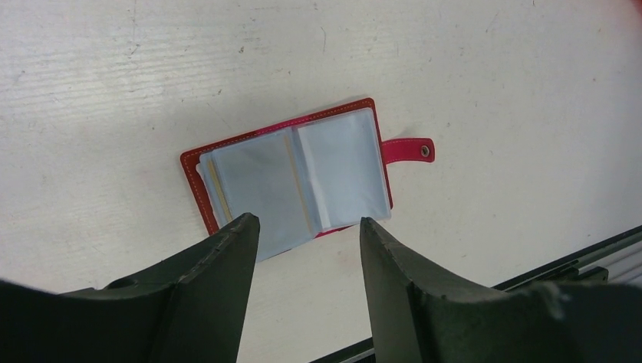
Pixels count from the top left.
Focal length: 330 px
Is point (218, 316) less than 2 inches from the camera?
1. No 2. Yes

1

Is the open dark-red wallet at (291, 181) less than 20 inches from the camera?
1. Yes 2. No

1

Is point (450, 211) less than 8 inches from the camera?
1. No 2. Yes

1

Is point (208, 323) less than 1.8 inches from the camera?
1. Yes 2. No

2

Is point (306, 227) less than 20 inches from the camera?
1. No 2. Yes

2

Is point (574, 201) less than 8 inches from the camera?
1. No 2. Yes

1

